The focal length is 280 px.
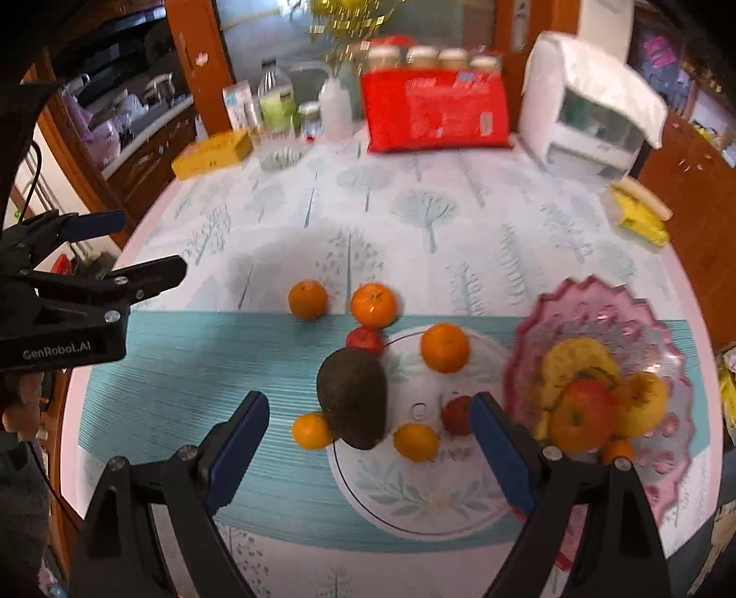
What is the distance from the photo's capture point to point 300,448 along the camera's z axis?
0.23 m

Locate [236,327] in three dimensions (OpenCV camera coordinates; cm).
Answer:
(-14.8, 1.3, 28.9)

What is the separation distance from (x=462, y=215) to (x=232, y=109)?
0.58 m

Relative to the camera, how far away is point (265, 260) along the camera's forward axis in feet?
1.09

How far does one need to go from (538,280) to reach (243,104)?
2.265 feet

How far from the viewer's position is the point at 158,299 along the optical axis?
318mm

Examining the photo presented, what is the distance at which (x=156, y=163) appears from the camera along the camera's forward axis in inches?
39.61

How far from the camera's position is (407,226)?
34.8cm

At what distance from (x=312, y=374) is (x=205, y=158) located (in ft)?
1.72

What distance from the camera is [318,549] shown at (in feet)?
0.59

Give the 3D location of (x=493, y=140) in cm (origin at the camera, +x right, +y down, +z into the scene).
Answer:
(23.9, -33.7, 42.3)

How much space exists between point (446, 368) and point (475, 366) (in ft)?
0.13

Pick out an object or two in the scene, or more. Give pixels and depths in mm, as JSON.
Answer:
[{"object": "small orange", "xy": [313, 430], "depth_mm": 207}, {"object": "flat white plate", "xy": [414, 511], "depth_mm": 194}, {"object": "pink fruit bowl", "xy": [594, 299], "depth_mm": 218}, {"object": "avocado", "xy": [353, 397], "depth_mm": 198}]

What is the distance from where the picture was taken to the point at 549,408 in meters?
0.19

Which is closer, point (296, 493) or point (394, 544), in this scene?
point (394, 544)

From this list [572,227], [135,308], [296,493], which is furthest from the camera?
[572,227]

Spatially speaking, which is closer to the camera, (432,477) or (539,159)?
(432,477)

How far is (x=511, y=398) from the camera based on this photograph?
0.17 meters
